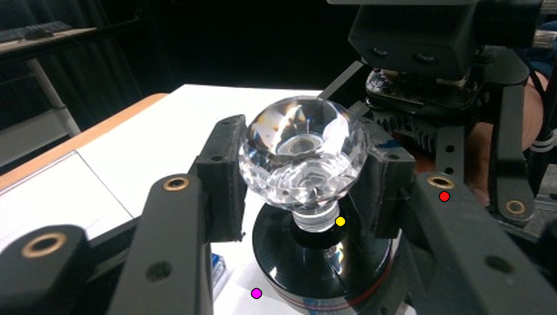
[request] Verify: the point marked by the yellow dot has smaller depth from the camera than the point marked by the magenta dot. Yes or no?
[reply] yes
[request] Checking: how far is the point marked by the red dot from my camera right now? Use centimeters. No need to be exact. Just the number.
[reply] 7
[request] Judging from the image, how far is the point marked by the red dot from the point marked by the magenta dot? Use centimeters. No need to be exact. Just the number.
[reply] 17
